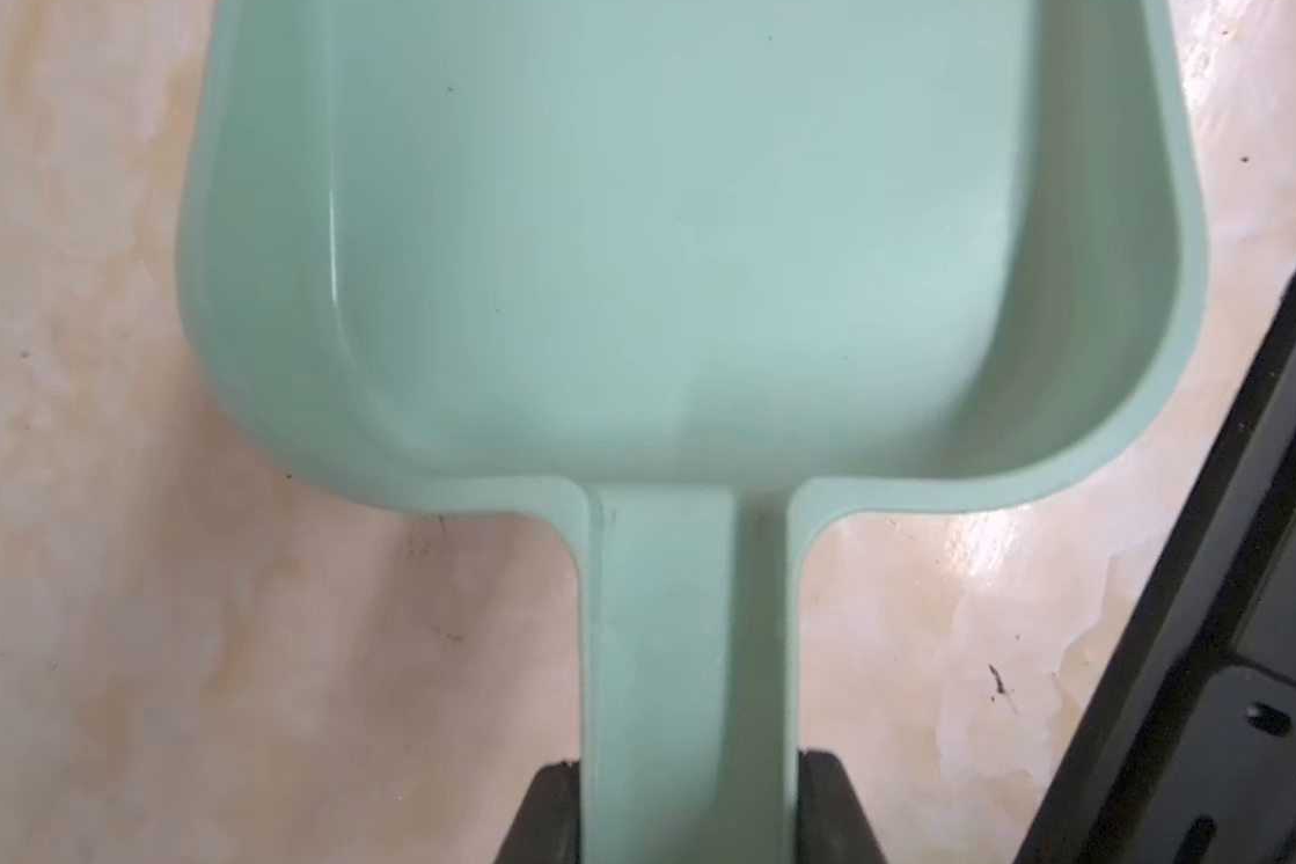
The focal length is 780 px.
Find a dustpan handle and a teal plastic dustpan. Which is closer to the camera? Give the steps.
Dustpan handle: pixel (651, 833), depth ≈ 8.0 cm
Teal plastic dustpan: pixel (697, 220), depth ≈ 13.8 cm
Compare the depths: 8.0 < 13.8
Closer to the camera: dustpan handle
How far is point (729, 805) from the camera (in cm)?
8.0
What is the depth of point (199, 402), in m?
0.228
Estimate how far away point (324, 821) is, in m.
0.233
